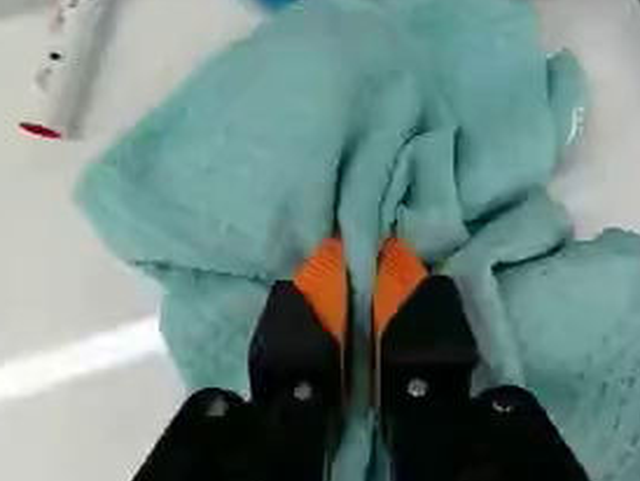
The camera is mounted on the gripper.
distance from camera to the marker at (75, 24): 23.0 cm.
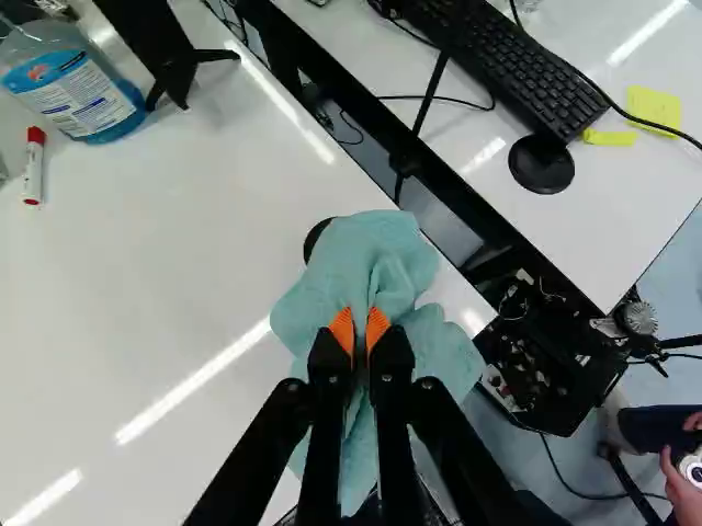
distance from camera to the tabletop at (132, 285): 31.9 cm.
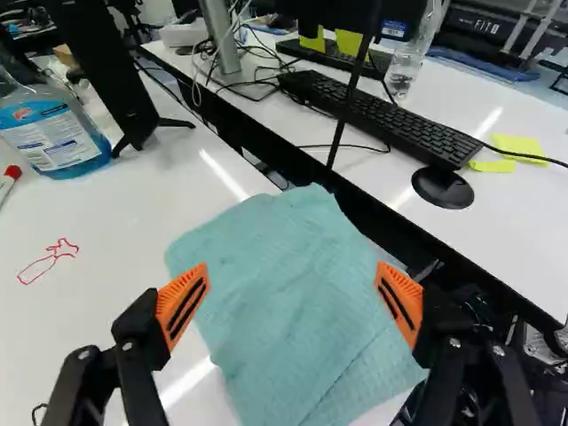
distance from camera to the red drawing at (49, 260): 25.7 cm.
